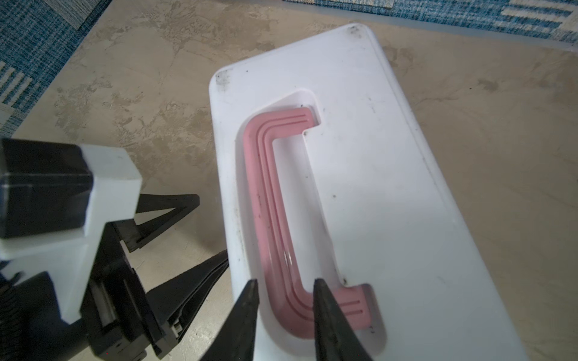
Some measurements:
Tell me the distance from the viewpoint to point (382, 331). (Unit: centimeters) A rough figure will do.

~10 cm

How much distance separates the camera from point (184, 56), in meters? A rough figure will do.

~0.37 m

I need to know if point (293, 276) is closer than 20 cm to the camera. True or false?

true

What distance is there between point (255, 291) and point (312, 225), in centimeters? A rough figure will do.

~5 cm

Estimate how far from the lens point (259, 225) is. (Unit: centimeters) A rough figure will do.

~12 cm

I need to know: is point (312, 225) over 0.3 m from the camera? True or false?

false

